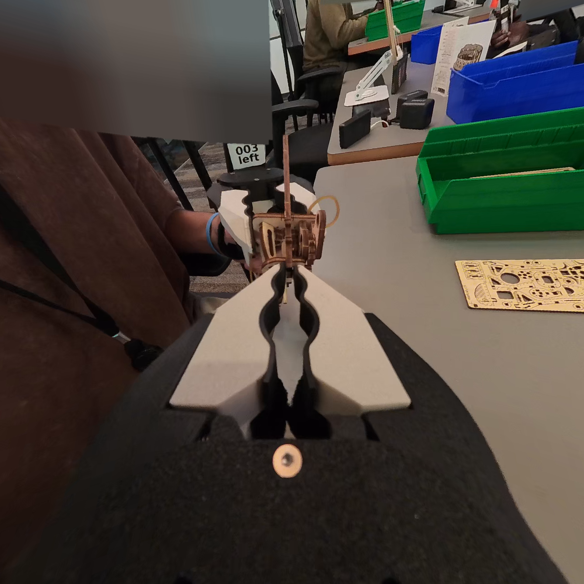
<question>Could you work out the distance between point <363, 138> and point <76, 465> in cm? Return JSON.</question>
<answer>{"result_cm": 88.3}</answer>
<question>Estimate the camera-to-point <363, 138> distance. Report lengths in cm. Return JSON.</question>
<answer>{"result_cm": 72.1}</answer>
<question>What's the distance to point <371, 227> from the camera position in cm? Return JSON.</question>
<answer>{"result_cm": 47.8}</answer>
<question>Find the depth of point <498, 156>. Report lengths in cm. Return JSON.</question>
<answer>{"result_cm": 47.6}</answer>
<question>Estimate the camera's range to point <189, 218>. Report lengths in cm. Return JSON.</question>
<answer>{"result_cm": 37.6}</answer>
